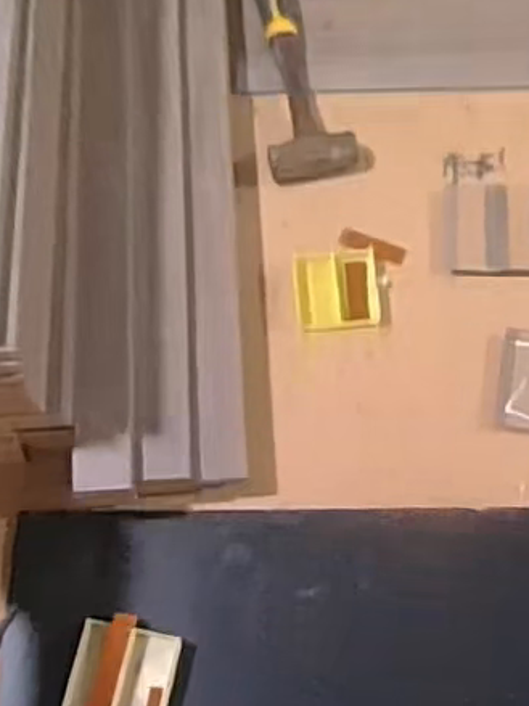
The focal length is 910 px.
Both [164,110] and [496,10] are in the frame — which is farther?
[496,10]

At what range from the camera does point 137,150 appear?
719 millimetres

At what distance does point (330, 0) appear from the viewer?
33.13 inches

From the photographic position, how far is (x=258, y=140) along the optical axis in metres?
0.781

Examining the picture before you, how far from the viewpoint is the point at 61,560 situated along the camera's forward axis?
63.4cm

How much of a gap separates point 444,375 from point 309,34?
0.342 metres

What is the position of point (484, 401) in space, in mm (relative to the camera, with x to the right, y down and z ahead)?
(163, 36, 671)

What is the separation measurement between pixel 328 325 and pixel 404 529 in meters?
0.171

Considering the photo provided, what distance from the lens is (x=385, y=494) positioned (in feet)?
2.109

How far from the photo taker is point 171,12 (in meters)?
0.785

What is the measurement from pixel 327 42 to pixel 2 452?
0.453 m

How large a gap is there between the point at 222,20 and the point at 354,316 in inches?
11.37

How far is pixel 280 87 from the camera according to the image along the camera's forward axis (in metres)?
0.808

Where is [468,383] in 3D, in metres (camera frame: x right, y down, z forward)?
(0.153, 0.023, 0.678)

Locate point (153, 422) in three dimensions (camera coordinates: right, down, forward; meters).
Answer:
(-0.077, 0.049, 0.636)

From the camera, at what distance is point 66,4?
742 mm

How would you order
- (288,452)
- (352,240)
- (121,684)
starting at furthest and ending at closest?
(352,240)
(288,452)
(121,684)

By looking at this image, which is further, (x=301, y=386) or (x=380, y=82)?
(x=380, y=82)

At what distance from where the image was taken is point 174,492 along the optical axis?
24.79 inches

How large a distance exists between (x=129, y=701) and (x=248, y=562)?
0.402 ft

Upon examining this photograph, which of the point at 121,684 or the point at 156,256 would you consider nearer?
the point at 121,684

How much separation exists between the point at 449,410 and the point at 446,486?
0.059 metres

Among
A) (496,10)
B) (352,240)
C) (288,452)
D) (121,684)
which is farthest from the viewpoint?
(496,10)
